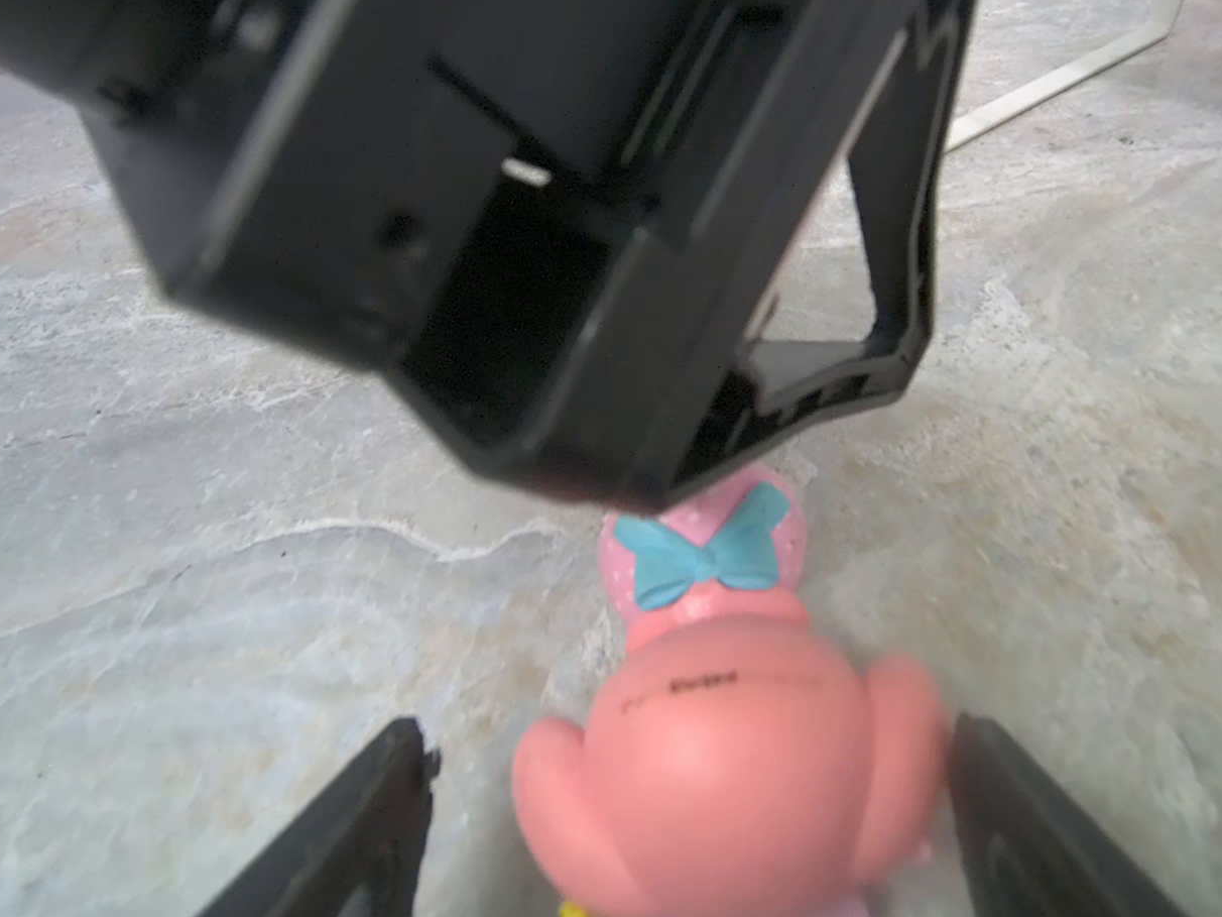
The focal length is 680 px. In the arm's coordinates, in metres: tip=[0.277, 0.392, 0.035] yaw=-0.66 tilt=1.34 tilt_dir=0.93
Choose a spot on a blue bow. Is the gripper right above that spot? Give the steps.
Blue bow: pixel (678, 564)
Spot straight below the gripper: (703, 756)
Gap right in the image: about -0.004 m
Gap up in the image: about 0.023 m
Image right, in the arm's axes = (cos(yaw), sin(yaw)) = (cos(-0.66), sin(-0.66)) = (0.790, -0.613)
Image up, in the arm's axes = (-sin(yaw), cos(yaw)) = (0.613, 0.790)
Move = gap right * image right + gap up * image up = -0.004 * (0.790, -0.613) + 0.023 * (0.613, 0.790) = (0.011, 0.021) m
Target = tip + move = (0.277, 0.392) + (0.011, 0.021) = (0.288, 0.413) m
Length of the move = sqrt(0.011^2 + 0.021^2) = 0.024 m
Lined up (within 0.02 m)? 0.024 >= 0.02, so no
